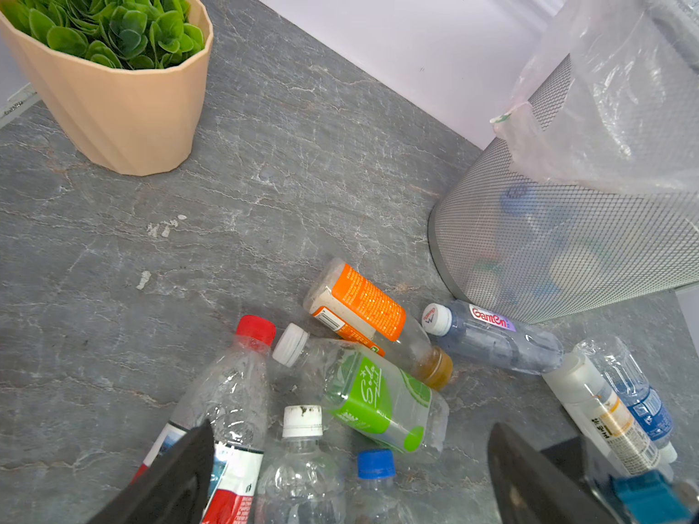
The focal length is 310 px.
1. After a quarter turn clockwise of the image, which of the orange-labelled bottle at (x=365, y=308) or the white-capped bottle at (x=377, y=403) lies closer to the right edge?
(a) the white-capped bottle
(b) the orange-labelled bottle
b
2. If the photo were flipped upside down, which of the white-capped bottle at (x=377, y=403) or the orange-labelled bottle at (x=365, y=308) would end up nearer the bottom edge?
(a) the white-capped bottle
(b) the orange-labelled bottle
b
